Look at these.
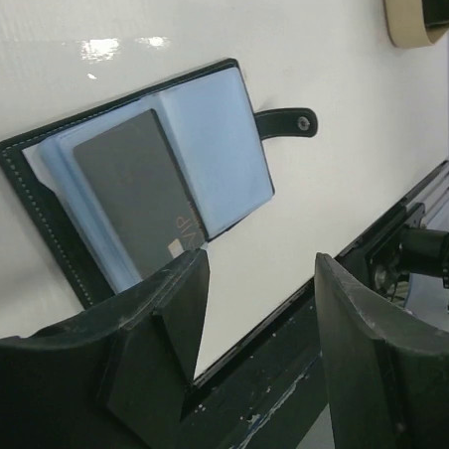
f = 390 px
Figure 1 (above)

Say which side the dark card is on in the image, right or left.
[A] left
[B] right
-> [A]
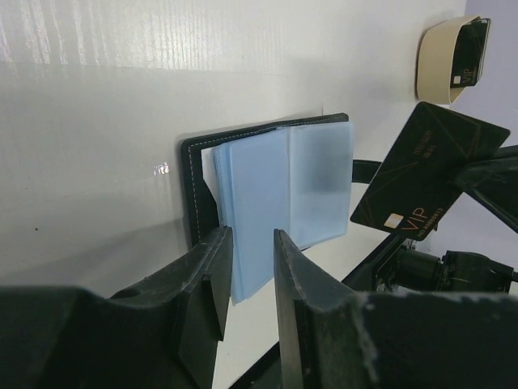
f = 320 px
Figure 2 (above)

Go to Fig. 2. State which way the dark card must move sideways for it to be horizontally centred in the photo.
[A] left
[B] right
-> [A]
